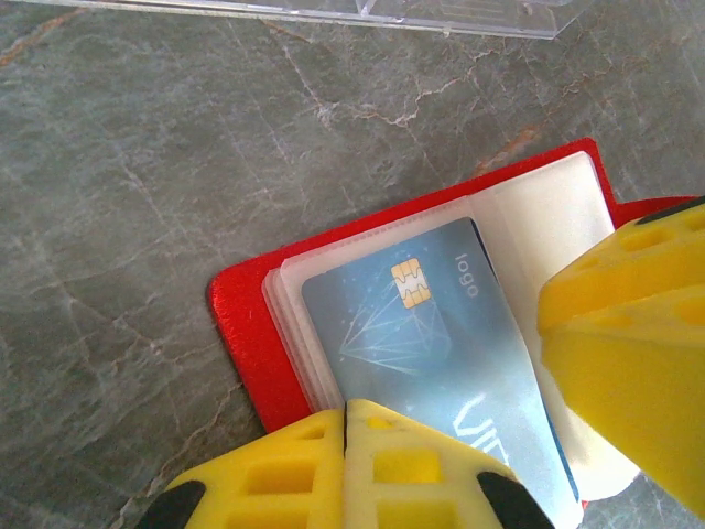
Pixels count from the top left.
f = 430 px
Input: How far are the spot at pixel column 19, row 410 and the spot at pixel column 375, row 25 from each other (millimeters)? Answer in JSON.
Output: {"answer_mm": 128}
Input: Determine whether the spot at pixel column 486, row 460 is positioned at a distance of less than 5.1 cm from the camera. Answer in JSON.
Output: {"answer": false}
